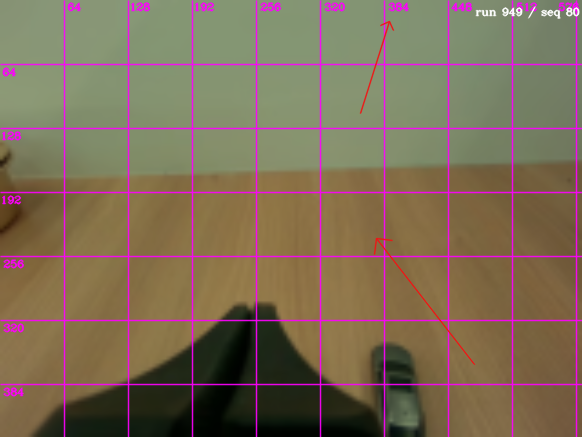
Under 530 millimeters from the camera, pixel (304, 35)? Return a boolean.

true

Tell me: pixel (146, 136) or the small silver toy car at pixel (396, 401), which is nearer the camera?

The closer one is the small silver toy car at pixel (396, 401).

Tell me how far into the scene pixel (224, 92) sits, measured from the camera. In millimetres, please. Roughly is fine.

About 426 millimeters.

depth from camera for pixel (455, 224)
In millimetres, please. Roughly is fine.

Its depth is about 369 millimeters.

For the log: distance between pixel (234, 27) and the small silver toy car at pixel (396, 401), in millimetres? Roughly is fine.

Roughly 386 millimeters.

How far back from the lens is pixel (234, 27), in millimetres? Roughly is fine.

Estimated at 384 millimeters.

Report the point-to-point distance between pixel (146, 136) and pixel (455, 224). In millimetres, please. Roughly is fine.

They're about 390 millimeters apart.

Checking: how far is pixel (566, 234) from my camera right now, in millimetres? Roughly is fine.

Approximately 349 millimeters.

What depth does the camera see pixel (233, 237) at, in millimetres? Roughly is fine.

Its depth is about 363 millimeters.

